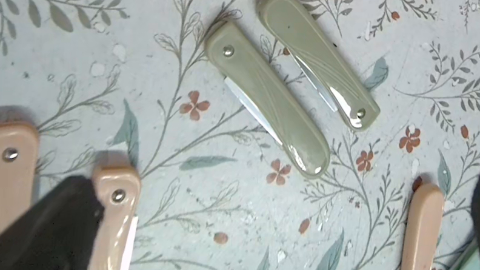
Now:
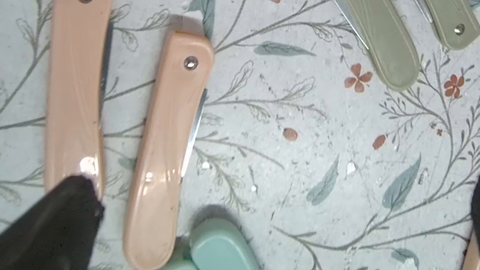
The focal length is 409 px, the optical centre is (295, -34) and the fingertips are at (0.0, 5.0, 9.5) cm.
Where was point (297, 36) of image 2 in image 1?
[218, 146]
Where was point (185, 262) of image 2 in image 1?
out of view
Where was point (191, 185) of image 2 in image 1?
out of view
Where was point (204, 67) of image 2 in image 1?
[131, 196]
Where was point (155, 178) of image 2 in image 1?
out of view
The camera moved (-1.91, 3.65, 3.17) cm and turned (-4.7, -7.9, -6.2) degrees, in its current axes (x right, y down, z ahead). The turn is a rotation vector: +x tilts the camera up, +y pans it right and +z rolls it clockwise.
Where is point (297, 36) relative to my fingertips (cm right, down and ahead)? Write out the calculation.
Same point in image 1: (218, 146)
Lens distortion: small, but non-square pixels can throw off triangulation
Depth ~ 19.4 cm
Right of the camera ~ 0.1 cm
Down from the camera ~ 3.1 cm
Offset = (right, down, depth) - fingertips = (0.1, 3.1, 19.4) - (0.0, 5.0, 9.5) = (0.1, -1.9, 9.9) cm
Between the fingers? no
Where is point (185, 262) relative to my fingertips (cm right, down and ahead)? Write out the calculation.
Same point in image 1: out of view, so can't triangulate
Depth ~ 18.7 cm
Right of the camera ~ -5.0 cm
Down from the camera ~ 12.7 cm
Offset = (right, down, depth) - fingertips = (-5.0, 12.7, 18.7) - (0.0, 5.0, 9.5) = (-5.0, 7.7, 9.2) cm
Between the fingers? no
